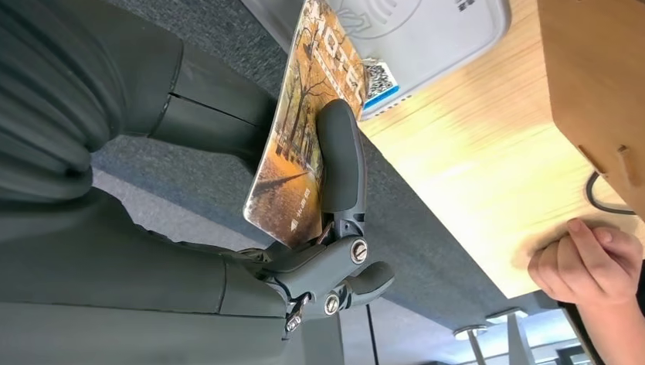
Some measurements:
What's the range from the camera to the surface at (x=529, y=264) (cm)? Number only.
37.6
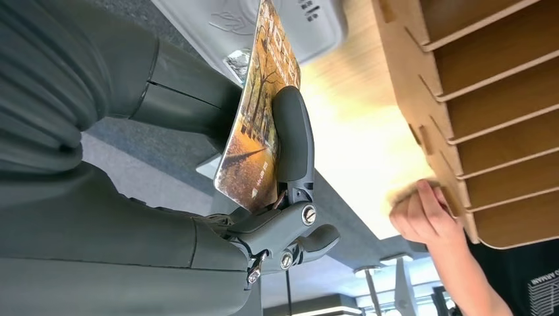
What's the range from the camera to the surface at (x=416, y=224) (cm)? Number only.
38.9
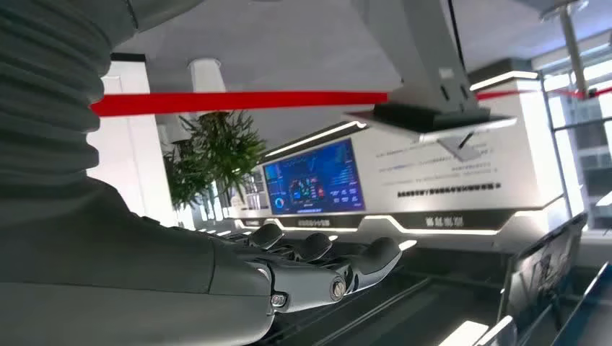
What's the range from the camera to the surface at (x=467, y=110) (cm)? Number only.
95.2
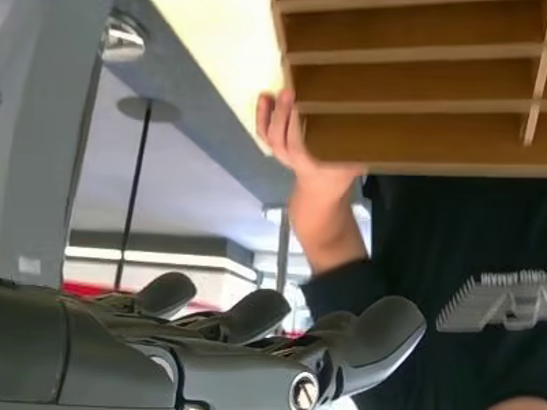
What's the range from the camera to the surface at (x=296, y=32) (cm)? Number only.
24.6
